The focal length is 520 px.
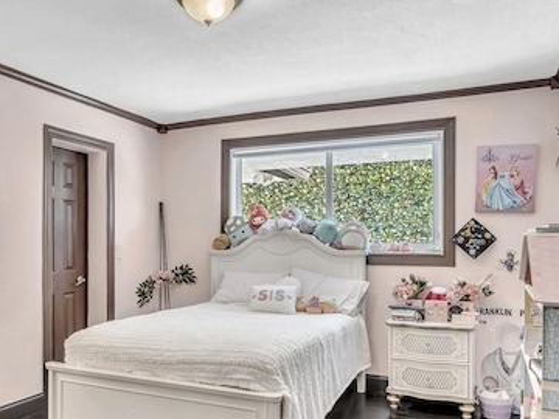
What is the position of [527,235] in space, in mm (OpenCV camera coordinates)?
(939, 104, 2064)

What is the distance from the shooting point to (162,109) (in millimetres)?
4958

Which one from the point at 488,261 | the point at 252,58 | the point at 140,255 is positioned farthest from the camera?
the point at 140,255

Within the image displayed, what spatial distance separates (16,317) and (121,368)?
1.31 metres

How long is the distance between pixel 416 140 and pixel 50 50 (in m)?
3.01

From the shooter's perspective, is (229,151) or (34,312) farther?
(229,151)

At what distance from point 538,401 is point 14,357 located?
3391 mm

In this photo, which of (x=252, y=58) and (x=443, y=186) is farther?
(x=443, y=186)

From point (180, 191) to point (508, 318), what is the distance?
328 centimetres

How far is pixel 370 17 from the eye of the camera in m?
3.05

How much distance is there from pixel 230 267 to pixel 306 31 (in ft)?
8.18

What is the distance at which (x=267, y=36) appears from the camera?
3270 mm

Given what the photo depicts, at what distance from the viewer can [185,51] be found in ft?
11.5

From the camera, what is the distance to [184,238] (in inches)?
213

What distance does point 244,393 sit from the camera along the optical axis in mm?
2559

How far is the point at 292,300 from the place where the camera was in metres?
4.20

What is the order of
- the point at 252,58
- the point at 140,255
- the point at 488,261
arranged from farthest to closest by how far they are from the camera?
the point at 140,255
the point at 488,261
the point at 252,58

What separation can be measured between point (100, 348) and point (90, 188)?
7.23ft

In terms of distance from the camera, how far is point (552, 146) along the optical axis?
421 centimetres

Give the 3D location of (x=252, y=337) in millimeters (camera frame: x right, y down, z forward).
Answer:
(-160, 740, 2965)

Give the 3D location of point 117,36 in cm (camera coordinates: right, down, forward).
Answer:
(-100, -105, 322)

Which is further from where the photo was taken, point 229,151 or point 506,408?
point 229,151

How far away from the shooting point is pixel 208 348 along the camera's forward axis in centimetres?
280
